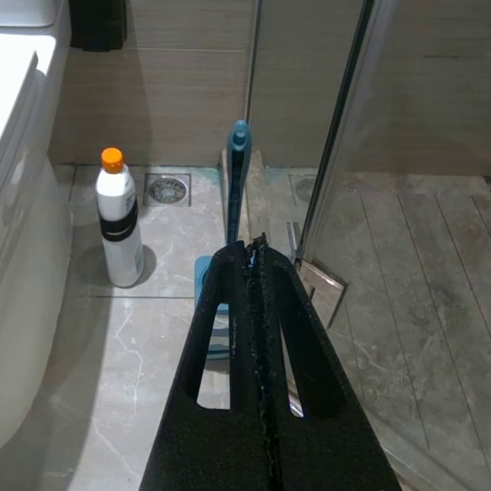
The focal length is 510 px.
[request] how wide the white cleaner bottle @ 114,184 is?
A. 1.5 centimetres
B. 2.9 centimetres
C. 5.6 centimetres
[reply] C. 5.6 centimetres
[request] What depth would a depth sensor at the camera report for the white cleaner bottle @ 114,184?
A. 402.1 centimetres
B. 72.1 centimetres
C. 226.8 centimetres
D. 127.9 centimetres
[reply] B. 72.1 centimetres
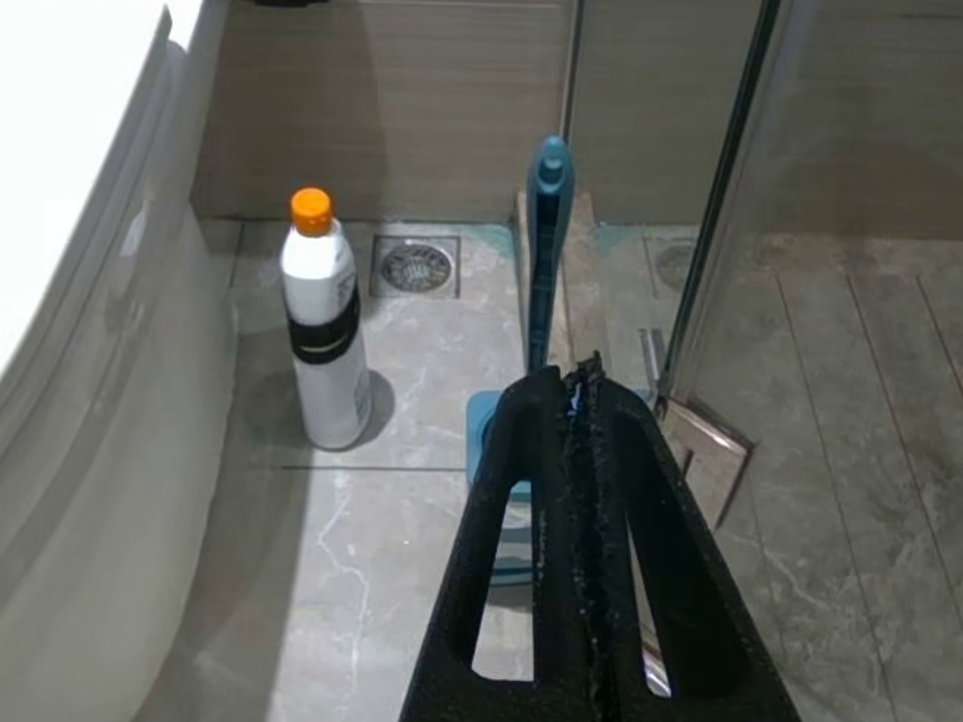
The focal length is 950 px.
[request] What depth would a depth sensor at the camera report for the white cleaner bottle @ 317,257?
A. 124.2 centimetres
B. 71.8 centimetres
C. 214.9 centimetres
D. 371.8 centimetres
[reply] B. 71.8 centimetres
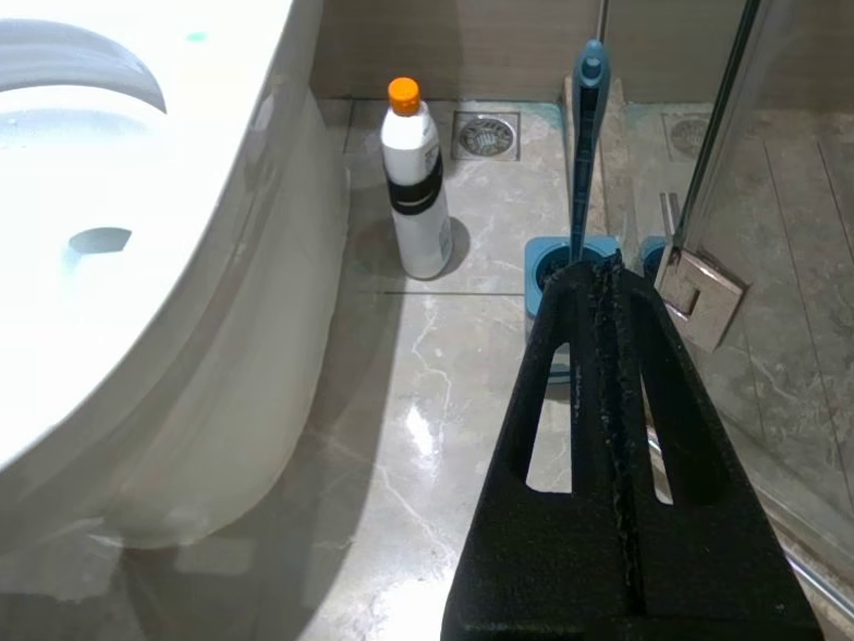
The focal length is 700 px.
[request] What depth would a depth sensor at the camera report for the white cleaner bottle @ 407,127?
A. 68.1 centimetres
B. 118.9 centimetres
[reply] A. 68.1 centimetres
